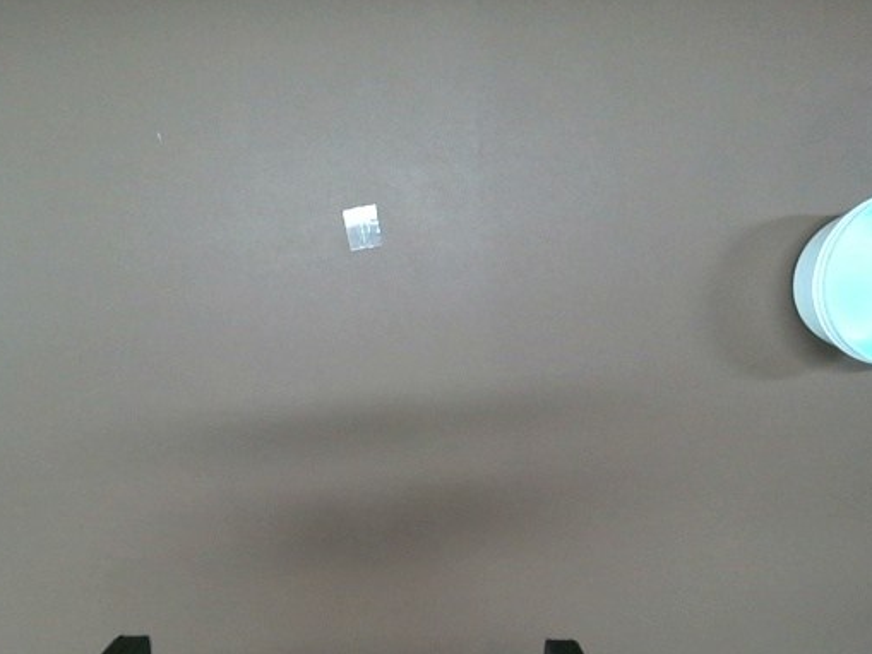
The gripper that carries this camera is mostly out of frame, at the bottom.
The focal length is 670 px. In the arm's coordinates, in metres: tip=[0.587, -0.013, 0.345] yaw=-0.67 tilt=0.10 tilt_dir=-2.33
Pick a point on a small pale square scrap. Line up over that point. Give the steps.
Small pale square scrap: at (367, 230)
Going straight down, the gripper lands at: (382, 397)
Gap right in the picture: about -0.008 m
Gap up in the picture: about 0.125 m
Picture right, in the arm's axes = (cos(yaw), sin(yaw)) = (cos(-0.67), sin(-0.67)) = (0.784, -0.621)
Picture up, in the arm's axes = (-sin(yaw), cos(yaw)) = (0.621, 0.784)
Move = gap right * picture right + gap up * picture up = -0.008 * (0.784, -0.621) + 0.125 * (0.621, 0.784) = (0.071, 0.103) m
Goal = tip + move = (0.587, -0.013) + (0.071, 0.103) = (0.658, 0.090) m
Length of the move = sqrt(0.071^2 + 0.103^2) = 0.125 m
Lined up before moving (within 0.02 m)? 0.125 >= 0.02, so no
